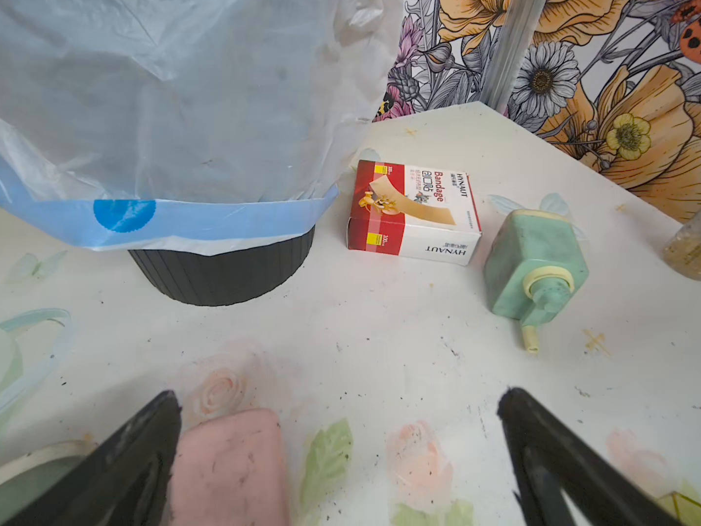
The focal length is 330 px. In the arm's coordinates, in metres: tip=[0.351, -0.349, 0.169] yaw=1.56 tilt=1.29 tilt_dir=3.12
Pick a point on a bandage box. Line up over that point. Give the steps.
Bandage box: at (412, 215)
Where the gripper would land: (333, 515)
Error right in the picture ≈ 0.075 m
Error up in the picture ≈ 0.222 m
Picture right, in the arm's axes = (cos(yaw), sin(yaw)) = (cos(1.56), sin(1.56)) = (0.011, 1.000)
Picture up, in the arm's axes = (-sin(yaw), cos(yaw)) = (-1.000, 0.011)
Move = error right × picture right + error up × picture up = 0.075 × (0.011, 1.000) + 0.222 × (-1.000, 0.011) = (-0.221, 0.077) m
New position = tip + move = (0.351, -0.349) + (-0.221, 0.077) = (0.130, -0.272) m
Length of the move = √((-0.221)² + 0.077²) = 0.234 m
Lined up before moving (within 0.02 m)? 0.234 ≥ 0.02, so no
